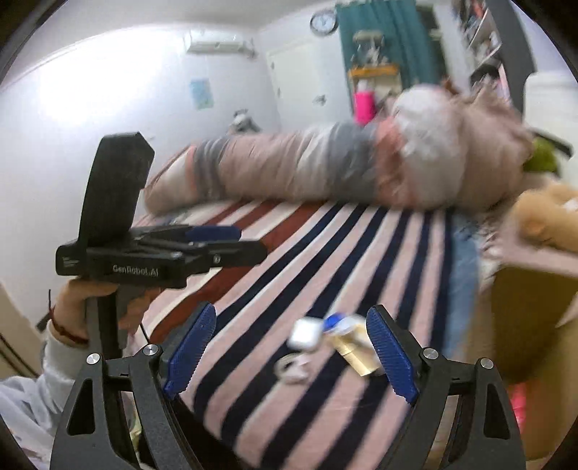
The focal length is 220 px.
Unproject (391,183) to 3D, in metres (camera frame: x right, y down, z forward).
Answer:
(0.287, -0.176, 0.555)

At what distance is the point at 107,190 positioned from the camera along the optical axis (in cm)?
11.3

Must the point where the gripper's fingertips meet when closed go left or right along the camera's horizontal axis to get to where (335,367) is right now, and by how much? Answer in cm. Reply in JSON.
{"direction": "right", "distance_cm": 6.4}

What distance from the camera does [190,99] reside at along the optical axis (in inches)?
79.96

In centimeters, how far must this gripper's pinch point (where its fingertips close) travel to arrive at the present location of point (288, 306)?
26.2

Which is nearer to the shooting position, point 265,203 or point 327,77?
point 265,203

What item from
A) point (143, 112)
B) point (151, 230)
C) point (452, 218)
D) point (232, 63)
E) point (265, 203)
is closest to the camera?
point (151, 230)

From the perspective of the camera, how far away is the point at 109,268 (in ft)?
0.352

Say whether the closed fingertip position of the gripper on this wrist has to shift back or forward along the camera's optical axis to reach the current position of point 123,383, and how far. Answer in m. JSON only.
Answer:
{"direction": "back", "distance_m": 0.071}

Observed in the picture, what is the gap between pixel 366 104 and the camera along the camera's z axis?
6.808 feet

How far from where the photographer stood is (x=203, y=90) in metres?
2.116

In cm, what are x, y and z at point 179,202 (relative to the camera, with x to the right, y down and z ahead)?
(-48.9, -19.9, 90.0)

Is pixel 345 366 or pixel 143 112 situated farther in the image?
pixel 143 112

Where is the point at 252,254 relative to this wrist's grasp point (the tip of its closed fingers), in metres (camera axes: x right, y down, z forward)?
(-0.027, -0.031, 0.033)

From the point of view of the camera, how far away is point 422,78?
1668 millimetres

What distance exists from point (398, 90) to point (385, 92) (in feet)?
0.593

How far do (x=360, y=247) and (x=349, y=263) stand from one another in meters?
0.063

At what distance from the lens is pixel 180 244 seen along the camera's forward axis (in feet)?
0.472

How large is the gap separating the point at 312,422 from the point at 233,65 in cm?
355.2

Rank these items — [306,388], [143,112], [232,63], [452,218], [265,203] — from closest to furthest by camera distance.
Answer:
[306,388]
[452,218]
[265,203]
[143,112]
[232,63]

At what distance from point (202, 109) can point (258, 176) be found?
2271 millimetres

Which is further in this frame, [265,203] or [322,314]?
[265,203]

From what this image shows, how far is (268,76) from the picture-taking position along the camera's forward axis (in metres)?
2.794

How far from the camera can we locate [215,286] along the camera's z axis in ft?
1.516

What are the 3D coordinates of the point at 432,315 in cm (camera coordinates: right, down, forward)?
(23.3, 11.0, 29.3)

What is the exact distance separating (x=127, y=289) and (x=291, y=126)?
364.1 cm

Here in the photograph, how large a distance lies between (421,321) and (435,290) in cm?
7.9
